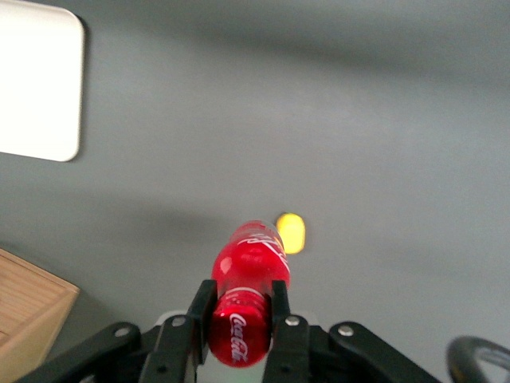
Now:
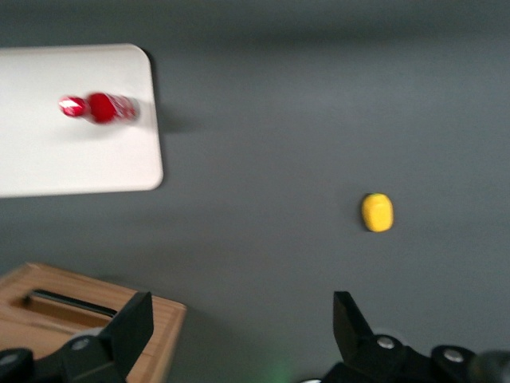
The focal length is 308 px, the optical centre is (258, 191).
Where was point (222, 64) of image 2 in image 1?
[158, 50]
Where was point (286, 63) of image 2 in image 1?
[223, 62]
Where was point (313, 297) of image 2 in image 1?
hidden
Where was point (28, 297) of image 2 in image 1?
out of view
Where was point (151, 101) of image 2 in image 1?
[79, 74]
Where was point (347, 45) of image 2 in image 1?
[288, 57]
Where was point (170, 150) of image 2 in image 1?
[90, 126]
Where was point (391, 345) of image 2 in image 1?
on the gripper
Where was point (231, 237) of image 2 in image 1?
[139, 228]
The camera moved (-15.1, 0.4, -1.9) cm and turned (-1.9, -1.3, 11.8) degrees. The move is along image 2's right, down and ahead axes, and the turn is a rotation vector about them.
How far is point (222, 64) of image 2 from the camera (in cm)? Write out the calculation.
In image 1: (158, 50)
Lens distortion: small
With the camera's turn undone = (158, 50) rotated by (1.9, 1.3, -11.8) degrees = (136, 62)
Disparity in x = 136 − 222 = -86 px
Pixels from centre = 136 − 258 = -122 px
Depth = (focal length × move right − pixels from centre × move ahead) / disparity = (308 × (-15.1) − (-122) × (-1.9)) / (-86) = (-4650.8 − 231.8) / (-86) = -4882.6 / (-86) = 56.8 cm
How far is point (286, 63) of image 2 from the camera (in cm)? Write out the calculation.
In image 1: (223, 62)
Lens distortion: small
With the camera's turn undone = (223, 62) rotated by (1.9, 1.3, -11.8) degrees = (203, 60)
Disparity in x = 203 − 286 = -83 px
Pixels from centre = 203 − 258 = -55 px
Depth = (focal length × move right − pixels from centre × move ahead) / disparity = (308 × (-15.1) − (-55) × (-1.9)) / (-83) = (-4650.8 − 104.5) / (-83) = -4755.3 / (-83) = 57.3 cm
